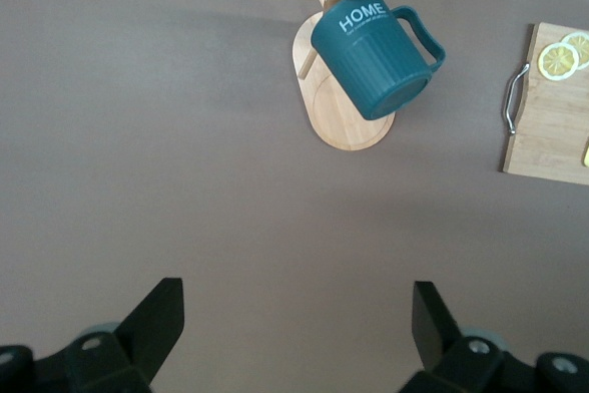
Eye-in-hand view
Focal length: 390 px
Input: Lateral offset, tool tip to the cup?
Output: It's 0.041 m right.
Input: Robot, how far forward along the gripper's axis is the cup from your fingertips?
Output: That'd be 0.191 m.
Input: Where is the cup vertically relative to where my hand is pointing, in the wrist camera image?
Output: You need 0.151 m up.
